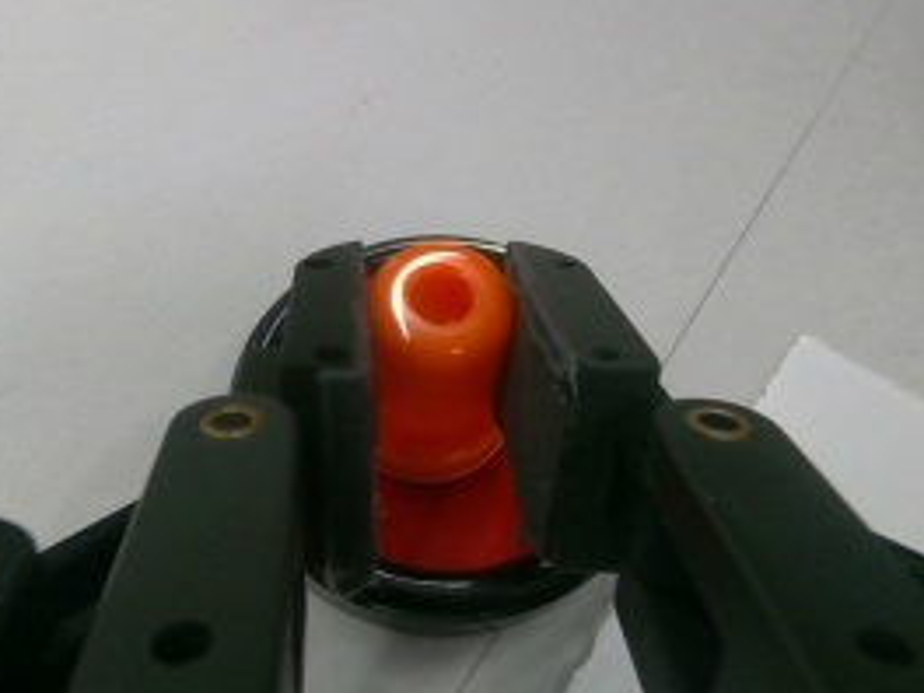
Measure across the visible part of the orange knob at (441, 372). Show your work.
True span ≈ 3.4 cm
Endpoints: (441, 243), (441, 481)
Apparent span = 481 − 243 = 238 px
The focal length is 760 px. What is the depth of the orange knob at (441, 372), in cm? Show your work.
Distance from the camera = focal length × true span / apparent span = 760 × 3.4 / 238 = 10.9 cm
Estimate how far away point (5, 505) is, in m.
0.126
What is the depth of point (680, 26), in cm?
18.7
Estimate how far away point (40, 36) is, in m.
0.185
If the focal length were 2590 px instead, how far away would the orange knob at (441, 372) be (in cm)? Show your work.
Distance from the camera = focal length × true span / apparent span = 2590 × 3.4 / 238 = 37.0 cm
